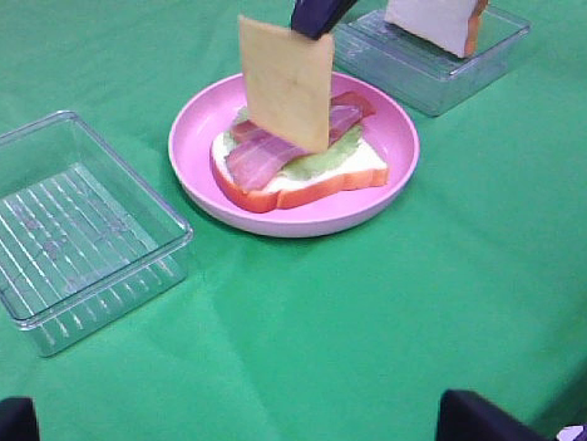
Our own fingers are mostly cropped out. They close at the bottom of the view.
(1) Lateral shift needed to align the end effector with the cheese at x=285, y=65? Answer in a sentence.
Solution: Measured left/right from the fingertips, the cheese at x=285, y=65 sits 1.7 inches right.
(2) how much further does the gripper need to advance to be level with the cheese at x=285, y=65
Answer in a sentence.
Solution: The cheese at x=285, y=65 lies ahead of the gripper tips, along the gripper axis, by 15.1 inches.
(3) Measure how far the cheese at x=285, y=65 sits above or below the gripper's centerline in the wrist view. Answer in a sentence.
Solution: For the arm to point straight at the cheese at x=285, y=65, its up/down shift in the gripper's own frame is 2.1 inches up.
